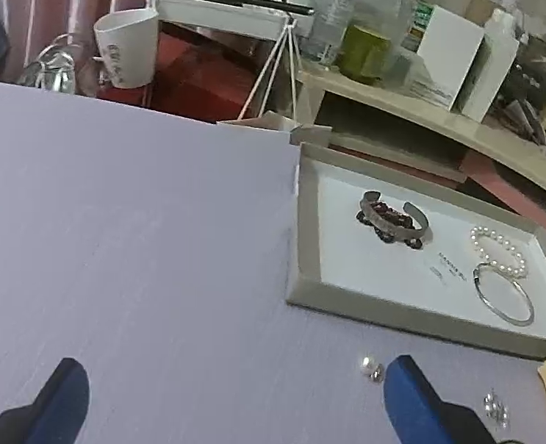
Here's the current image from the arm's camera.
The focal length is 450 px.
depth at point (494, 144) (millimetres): 796
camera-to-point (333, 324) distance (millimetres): 290
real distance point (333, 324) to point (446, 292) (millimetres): 121
